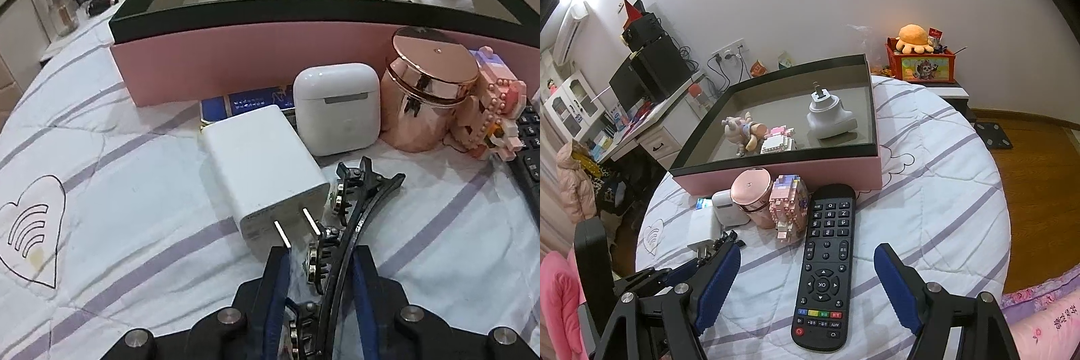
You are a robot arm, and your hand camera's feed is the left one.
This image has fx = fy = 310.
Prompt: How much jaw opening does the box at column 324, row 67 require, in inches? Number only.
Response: 1.6

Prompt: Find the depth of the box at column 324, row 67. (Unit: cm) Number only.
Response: 13.8

